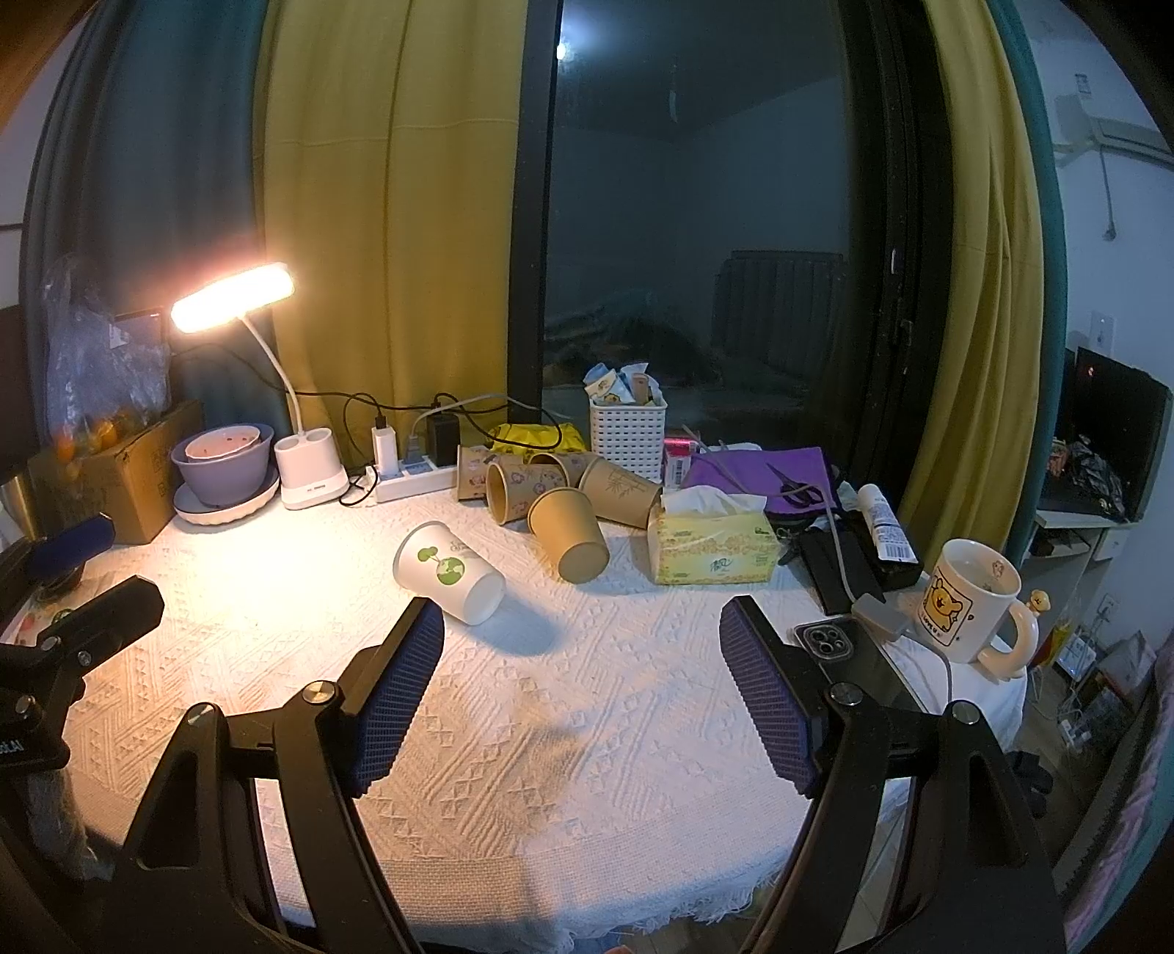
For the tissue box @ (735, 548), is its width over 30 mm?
yep
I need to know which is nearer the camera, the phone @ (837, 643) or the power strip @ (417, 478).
the phone
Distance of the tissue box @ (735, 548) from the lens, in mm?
407 mm
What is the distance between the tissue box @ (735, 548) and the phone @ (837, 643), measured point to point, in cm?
13.4 cm
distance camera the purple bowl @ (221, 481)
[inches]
17.7 in
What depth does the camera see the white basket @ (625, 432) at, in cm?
59.6 cm
